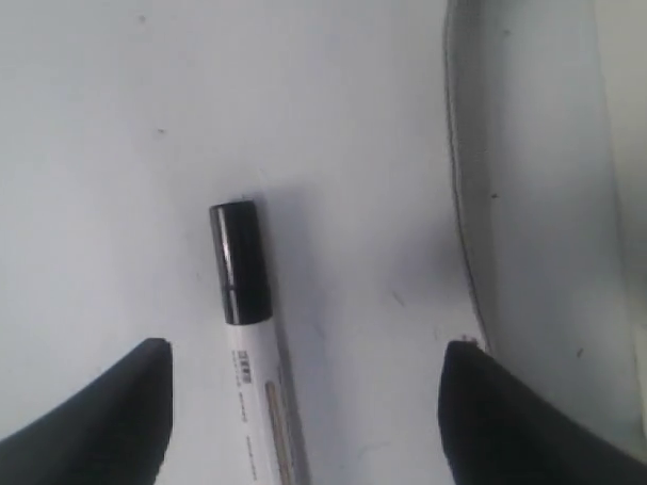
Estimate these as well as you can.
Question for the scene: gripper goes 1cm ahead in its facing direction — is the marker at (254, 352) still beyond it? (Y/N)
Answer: Y
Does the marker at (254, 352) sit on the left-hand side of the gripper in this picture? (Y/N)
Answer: Y
